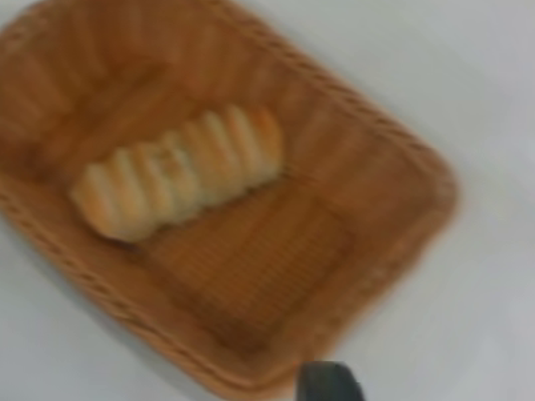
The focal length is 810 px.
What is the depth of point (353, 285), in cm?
47.9
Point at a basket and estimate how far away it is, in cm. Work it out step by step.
Location: (5, 187)
Endpoints: (11, 24), (364, 307)
Apparent size = √((364 − 11)² + (307 − 24)²) = 452 px
Actual size ≈ 28.3 cm
Distance from the camera = focal length × actual size / apparent size = 810 × 28.3 / 452 = 50.7 cm
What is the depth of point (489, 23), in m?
0.630
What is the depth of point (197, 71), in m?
0.588
